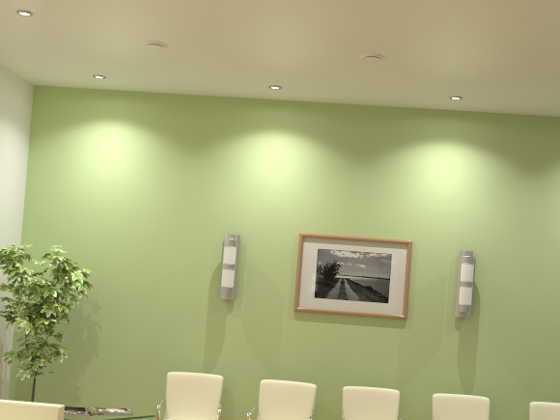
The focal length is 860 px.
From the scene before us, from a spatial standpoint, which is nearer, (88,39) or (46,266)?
(88,39)

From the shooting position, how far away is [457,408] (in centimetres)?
716

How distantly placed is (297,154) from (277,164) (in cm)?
20

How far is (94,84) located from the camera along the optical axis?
7703mm

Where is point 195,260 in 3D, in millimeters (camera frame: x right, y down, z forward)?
(-754, 450, 7653)

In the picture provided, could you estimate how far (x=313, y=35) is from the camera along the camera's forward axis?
5706mm

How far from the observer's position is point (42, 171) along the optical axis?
7.85 metres

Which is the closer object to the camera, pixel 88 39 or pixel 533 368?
pixel 88 39

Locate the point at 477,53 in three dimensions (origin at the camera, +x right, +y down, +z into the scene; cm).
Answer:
(133, -105, 582)

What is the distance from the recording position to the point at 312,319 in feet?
24.7

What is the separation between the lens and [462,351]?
24.2 feet

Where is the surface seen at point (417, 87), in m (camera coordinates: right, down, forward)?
(1.10, -0.97, 6.87)

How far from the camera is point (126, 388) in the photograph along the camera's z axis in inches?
299

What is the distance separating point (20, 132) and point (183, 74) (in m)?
1.68

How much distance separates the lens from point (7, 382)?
7.64 metres

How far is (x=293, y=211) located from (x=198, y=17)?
2500 millimetres

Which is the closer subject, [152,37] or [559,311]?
[152,37]

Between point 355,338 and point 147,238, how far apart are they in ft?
6.78

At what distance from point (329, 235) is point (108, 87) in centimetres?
238

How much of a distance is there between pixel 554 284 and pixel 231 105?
3256 mm

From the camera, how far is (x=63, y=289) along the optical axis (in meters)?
7.19
